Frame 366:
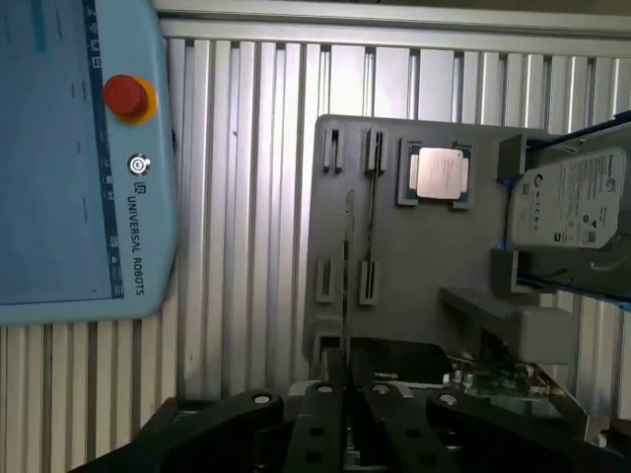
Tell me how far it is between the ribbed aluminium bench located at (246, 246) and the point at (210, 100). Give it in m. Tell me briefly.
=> Around 0.135 m, point to point.
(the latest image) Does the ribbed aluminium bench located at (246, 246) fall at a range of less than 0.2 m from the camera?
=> no
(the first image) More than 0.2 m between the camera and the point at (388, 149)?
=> yes
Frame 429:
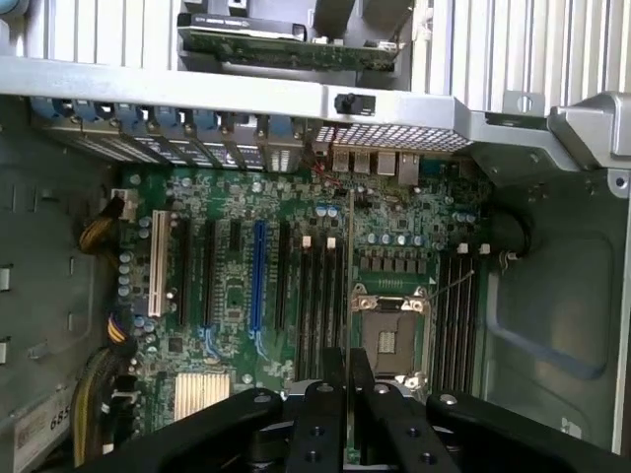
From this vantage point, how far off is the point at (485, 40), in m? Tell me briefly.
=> 0.369 m or so.
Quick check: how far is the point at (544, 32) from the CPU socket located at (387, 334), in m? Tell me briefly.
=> About 0.330 m apart.
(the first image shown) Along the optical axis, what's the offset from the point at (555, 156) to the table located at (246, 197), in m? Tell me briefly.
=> My estimate is 0.067 m.
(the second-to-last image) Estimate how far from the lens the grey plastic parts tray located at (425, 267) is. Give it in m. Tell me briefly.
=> Roughly 0.342 m.
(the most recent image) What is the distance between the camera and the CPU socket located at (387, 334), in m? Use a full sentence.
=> The camera is 0.343 m from the CPU socket located at (387, 334).
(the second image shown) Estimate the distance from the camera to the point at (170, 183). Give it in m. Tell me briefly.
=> Maybe 0.324 m.
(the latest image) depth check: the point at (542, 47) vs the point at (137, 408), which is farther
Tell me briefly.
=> The more distant is the point at (542, 47).
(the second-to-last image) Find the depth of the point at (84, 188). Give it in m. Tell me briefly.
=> Approximately 0.310 m.
